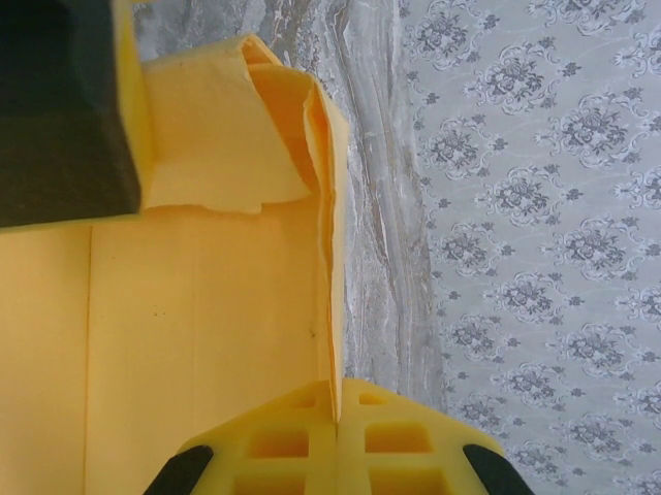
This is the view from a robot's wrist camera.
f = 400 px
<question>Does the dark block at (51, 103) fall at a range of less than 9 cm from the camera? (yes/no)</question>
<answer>yes</answer>
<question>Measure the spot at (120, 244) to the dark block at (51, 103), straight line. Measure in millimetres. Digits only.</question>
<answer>109</answer>
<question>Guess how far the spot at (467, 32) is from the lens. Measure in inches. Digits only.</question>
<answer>15.5</answer>
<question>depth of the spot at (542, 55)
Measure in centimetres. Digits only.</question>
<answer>37.0</answer>
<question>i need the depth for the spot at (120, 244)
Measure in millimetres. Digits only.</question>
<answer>137</answer>
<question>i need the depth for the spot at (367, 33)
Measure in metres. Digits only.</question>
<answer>0.338</answer>
